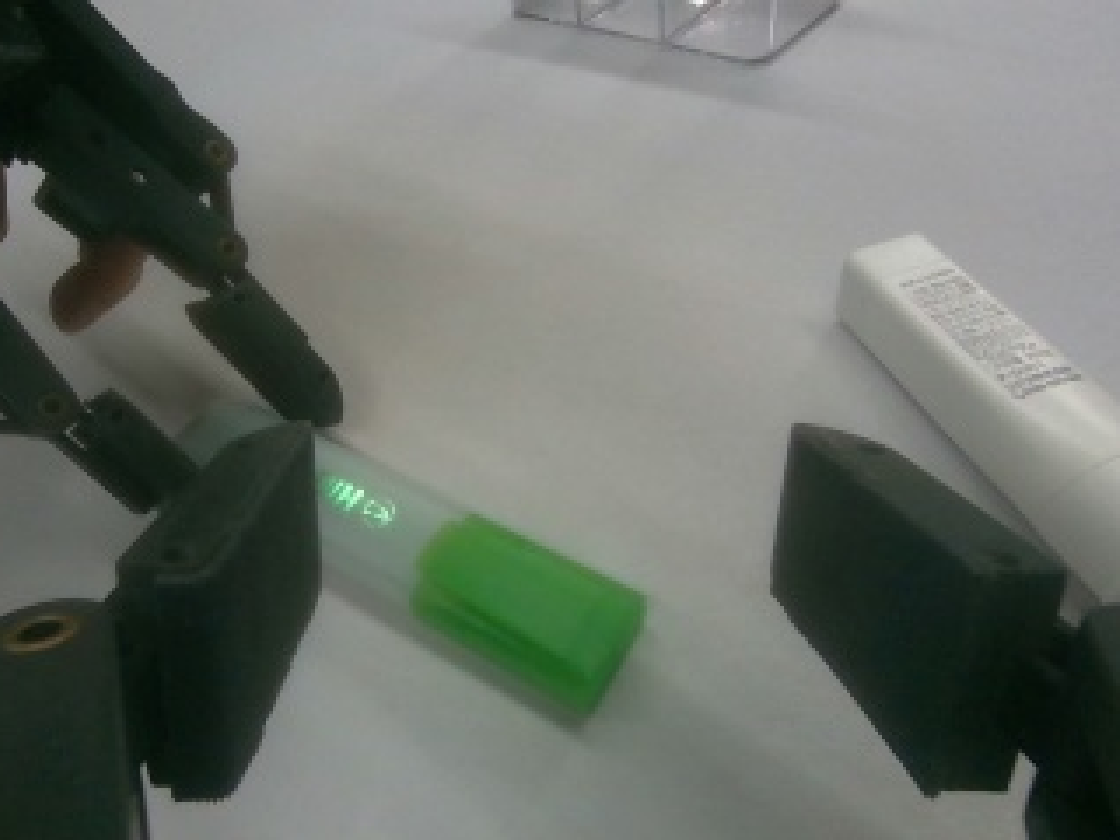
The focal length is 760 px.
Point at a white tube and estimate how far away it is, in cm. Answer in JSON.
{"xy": [1114, 498], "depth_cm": 12.2}
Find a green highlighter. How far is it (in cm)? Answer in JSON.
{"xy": [512, 600], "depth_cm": 14.1}
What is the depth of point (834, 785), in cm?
12.5
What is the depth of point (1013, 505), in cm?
14.7
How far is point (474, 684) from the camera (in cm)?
14.8
